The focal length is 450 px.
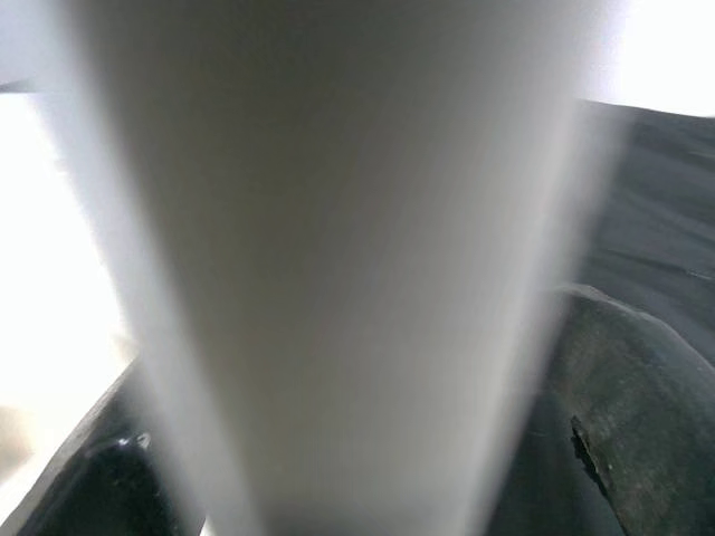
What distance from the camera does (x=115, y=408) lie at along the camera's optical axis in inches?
2.28

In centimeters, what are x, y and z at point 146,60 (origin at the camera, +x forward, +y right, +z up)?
(5.5, -2.5, 2.4)

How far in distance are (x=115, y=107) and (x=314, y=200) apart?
0.037 m

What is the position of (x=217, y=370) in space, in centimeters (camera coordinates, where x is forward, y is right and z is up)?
(5.9, -1.8, -1.4)

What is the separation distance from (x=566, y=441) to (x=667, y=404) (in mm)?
20

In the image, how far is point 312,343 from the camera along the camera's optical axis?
0.182 feet

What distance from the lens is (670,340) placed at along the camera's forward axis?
63mm

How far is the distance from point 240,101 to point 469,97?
0.084 ft

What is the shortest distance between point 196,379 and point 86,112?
2.38 inches

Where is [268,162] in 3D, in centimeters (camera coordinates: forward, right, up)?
(5.0, -1.0, 1.1)

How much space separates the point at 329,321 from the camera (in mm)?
55

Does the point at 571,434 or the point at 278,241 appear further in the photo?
the point at 571,434

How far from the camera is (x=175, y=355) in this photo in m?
0.061

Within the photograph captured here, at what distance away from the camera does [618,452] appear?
0.064 metres

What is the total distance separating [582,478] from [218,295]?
2.60 inches

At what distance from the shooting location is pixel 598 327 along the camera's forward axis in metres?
0.069

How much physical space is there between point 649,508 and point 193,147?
7.3cm

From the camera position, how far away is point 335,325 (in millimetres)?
55

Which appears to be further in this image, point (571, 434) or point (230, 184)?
point (571, 434)

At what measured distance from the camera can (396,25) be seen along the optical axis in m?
0.049
